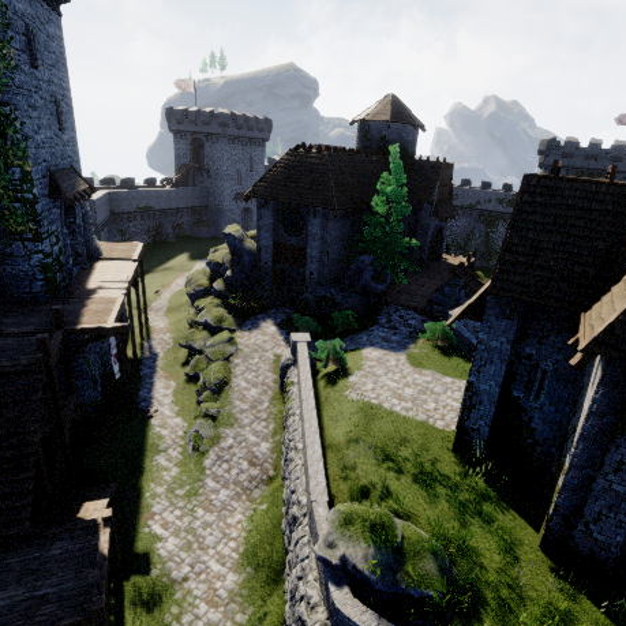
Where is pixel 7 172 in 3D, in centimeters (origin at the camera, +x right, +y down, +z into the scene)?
(-1274, -583, 1942)

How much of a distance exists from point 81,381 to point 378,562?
17.8 metres

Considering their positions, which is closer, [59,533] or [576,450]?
[576,450]

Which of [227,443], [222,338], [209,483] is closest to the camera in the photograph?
[209,483]

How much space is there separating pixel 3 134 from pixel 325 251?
17.2 m

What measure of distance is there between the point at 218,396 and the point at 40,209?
1186 cm

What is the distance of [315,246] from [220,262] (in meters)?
8.38

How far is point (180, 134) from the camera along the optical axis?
67101 mm

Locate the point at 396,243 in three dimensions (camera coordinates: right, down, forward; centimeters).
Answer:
(557, -457, 2897)

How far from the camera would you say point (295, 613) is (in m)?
11.1

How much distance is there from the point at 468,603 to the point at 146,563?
11.0 meters

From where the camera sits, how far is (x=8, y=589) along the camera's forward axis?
10961 millimetres

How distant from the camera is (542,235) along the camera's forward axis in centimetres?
1222

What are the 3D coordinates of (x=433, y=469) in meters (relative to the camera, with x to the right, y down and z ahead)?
(3.92, 5.11, 13.74)

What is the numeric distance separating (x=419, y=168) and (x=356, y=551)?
33768 mm

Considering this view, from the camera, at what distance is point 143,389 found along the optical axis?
84.3 feet

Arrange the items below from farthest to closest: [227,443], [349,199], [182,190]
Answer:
[182,190], [349,199], [227,443]

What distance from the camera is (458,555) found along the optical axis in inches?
420

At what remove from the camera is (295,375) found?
21.6 metres

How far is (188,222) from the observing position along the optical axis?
6639 cm

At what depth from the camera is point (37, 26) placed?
71.3 ft

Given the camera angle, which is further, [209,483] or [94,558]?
[209,483]

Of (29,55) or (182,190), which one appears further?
(182,190)
